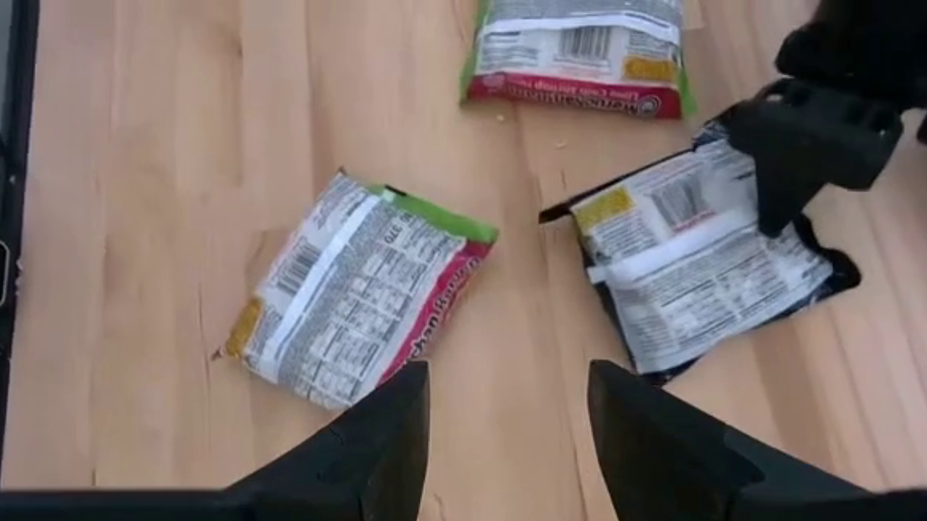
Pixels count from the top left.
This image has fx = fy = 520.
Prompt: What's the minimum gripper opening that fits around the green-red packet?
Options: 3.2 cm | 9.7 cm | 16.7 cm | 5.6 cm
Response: 9.7 cm

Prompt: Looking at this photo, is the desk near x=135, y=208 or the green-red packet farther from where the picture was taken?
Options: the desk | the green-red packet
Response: the desk

